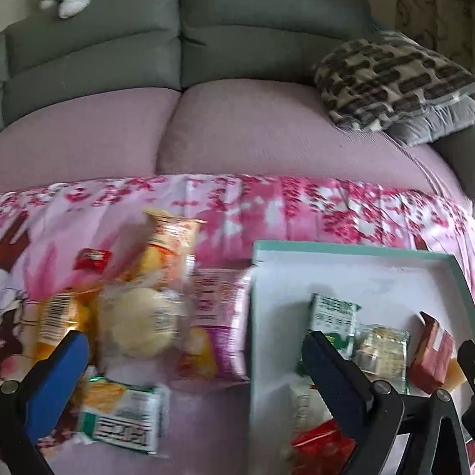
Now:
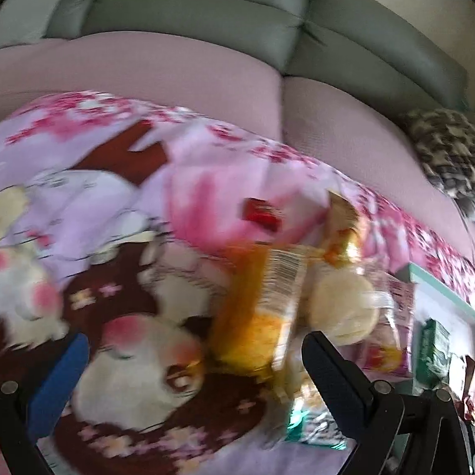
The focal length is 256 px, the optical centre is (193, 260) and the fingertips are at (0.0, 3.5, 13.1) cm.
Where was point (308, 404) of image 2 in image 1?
[99, 410]
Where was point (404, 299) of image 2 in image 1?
[217, 294]
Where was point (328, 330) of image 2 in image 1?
[116, 347]
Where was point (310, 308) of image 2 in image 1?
[97, 331]
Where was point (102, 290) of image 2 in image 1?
out of view
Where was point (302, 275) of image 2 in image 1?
[73, 309]
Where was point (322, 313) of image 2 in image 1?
[102, 333]
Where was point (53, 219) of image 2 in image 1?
out of view
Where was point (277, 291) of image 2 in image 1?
[49, 325]
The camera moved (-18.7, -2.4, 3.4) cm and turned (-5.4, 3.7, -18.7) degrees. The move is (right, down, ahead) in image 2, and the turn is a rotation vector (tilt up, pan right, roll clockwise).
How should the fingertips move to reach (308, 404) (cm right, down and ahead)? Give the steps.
In image 1: (99, 410)
Lens distortion: too large to triangulate
Depth by eye ≈ 12.9 cm
Right of the camera ≈ 7.1 cm
Down from the camera ≈ 8.9 cm
Offset = (right, down, depth) - fingertips = (7.1, 8.9, 12.9) - (0.0, 3.5, 13.1) = (7.1, 5.4, -0.2) cm
Between the fingers? no
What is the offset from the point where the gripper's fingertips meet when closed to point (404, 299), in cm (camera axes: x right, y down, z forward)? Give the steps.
In image 1: (217, 294)
Lens distortion: too large to triangulate
Depth by eye ≈ 16.7 cm
Right of the camera ≈ 18.6 cm
Down from the camera ≈ 3.4 cm
Offset = (right, down, depth) - fingertips = (18.6, 3.4, 16.7) - (0.0, 3.5, 13.1) = (18.6, -0.1, 3.6) cm
Between the fingers? no
